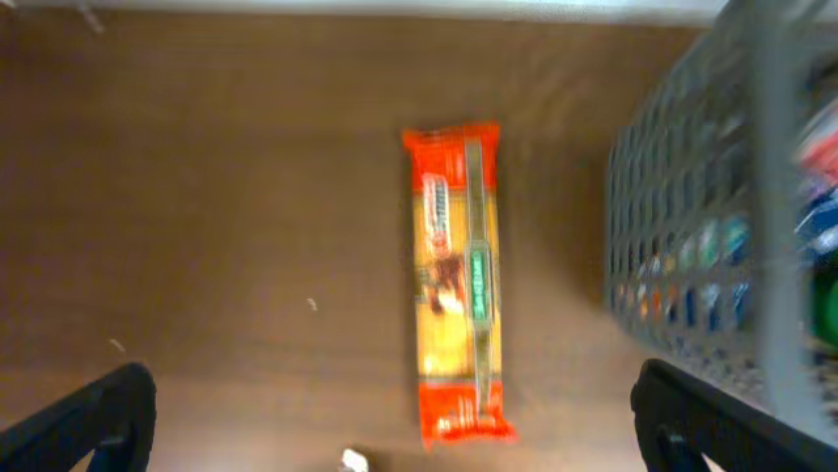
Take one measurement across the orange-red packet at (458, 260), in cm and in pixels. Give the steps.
Real span ≈ 30.6 cm
Opposite edges: (450, 128), (469, 438)
Apparent span = √((469 - 450)² + (438 - 128)²) = 311 px
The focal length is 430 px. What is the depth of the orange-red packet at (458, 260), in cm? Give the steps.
Depth = focal length · real span / apparent span = 430 · 30.6 / 311 = 42.3 cm
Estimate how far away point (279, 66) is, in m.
0.480
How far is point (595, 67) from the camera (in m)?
0.472
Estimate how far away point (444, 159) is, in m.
0.432
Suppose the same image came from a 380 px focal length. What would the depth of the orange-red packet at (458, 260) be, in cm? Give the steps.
Depth = focal length · real span / apparent span = 380 · 30.6 / 311 = 37.4 cm
